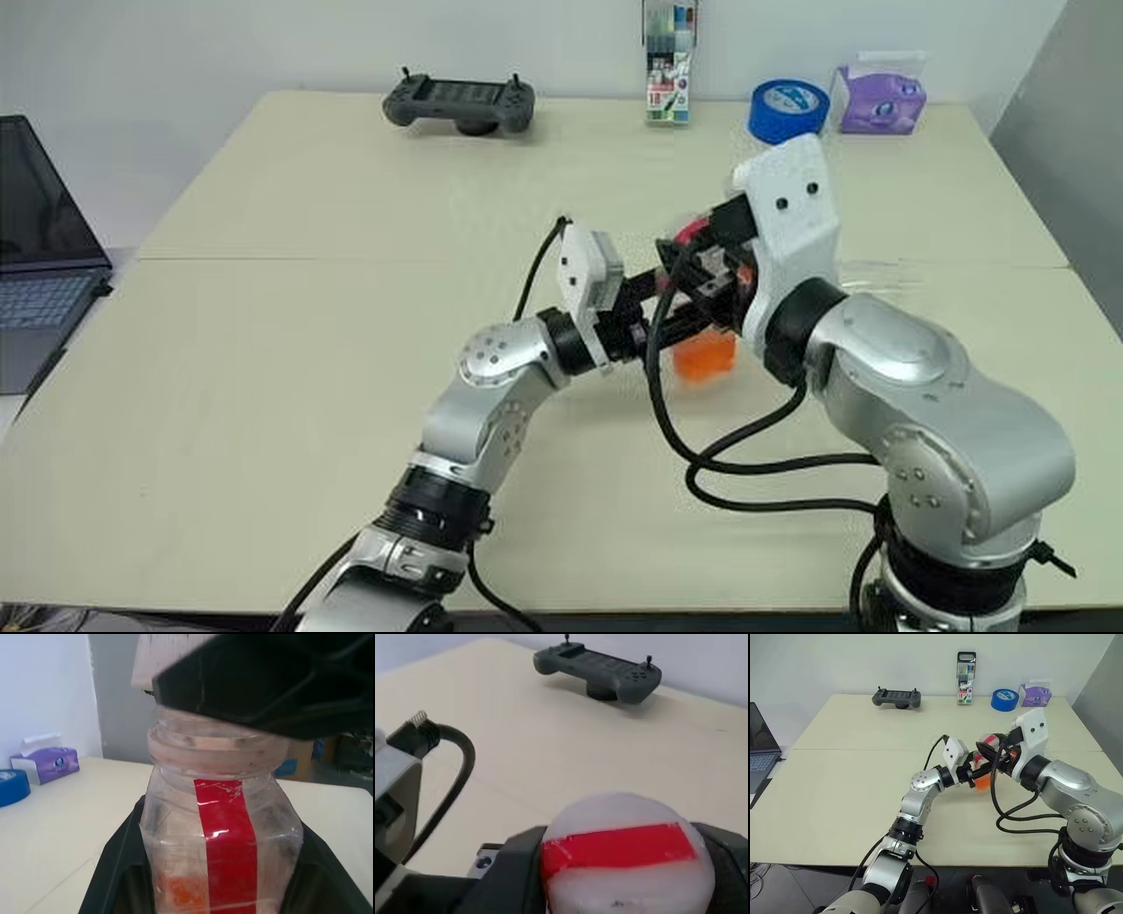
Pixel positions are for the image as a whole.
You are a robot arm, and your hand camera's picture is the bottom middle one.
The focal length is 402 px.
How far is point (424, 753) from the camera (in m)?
0.14
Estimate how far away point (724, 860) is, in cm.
7.8
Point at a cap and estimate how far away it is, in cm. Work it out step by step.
Location: (618, 862)
Opposite edges: (549, 903), (708, 903)
Size in pixels = 708 - 549 = 159 px
True size ≈ 3.0 cm
Depth = focal length * true size / size in pixels = 402 * 3.0 / 159 = 7.6 cm
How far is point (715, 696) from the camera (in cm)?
66.0
